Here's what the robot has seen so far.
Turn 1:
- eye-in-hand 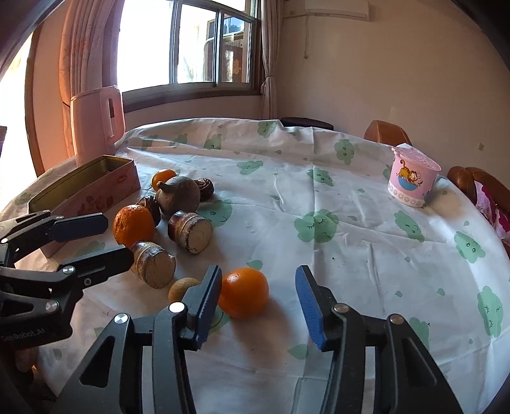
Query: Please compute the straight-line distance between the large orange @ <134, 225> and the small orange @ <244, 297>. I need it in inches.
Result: 4.5 in.
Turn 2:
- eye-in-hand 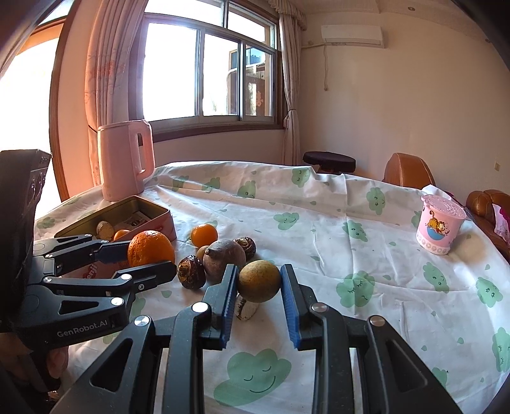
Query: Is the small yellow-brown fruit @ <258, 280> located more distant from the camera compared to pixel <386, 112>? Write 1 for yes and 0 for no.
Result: 0
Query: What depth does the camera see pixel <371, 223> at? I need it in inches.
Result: 12.9 in.
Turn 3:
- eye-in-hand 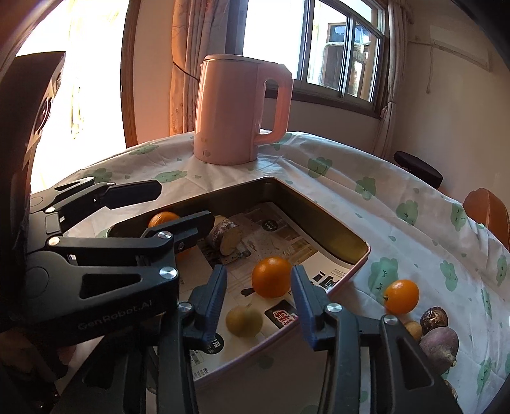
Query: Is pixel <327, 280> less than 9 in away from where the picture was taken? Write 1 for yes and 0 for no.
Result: 1
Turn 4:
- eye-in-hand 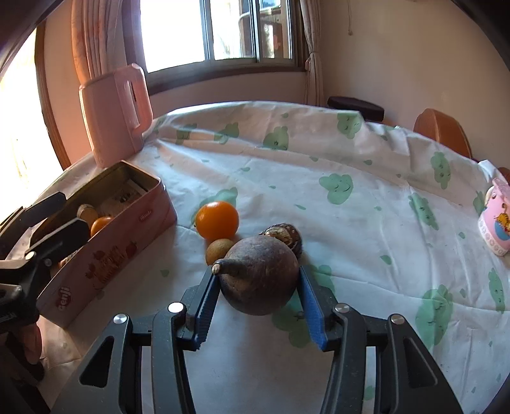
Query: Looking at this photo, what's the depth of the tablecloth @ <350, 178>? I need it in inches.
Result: 9.2 in.
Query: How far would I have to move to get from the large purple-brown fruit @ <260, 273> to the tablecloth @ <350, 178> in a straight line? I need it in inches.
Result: 7.9 in.
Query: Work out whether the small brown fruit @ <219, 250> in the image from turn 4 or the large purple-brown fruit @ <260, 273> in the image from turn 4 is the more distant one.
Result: The small brown fruit.
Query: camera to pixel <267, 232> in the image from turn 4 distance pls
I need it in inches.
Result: 5.9 in.
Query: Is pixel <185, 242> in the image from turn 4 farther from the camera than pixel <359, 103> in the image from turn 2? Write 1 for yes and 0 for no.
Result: 0
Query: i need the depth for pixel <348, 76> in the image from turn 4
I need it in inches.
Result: 62.9 in.
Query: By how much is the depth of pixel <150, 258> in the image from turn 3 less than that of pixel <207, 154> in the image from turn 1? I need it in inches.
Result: 11.6 in.
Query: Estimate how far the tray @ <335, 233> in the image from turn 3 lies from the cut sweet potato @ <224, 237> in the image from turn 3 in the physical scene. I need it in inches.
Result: 4.2 in.
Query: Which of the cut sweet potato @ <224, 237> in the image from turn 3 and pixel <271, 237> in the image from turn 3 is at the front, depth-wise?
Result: The cut sweet potato @ <224, 237> in the image from turn 3.
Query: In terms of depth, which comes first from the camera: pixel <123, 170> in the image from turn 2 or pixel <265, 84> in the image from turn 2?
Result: Pixel <123, 170> in the image from turn 2.
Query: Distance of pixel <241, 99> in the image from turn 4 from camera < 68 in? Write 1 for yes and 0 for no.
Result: 1
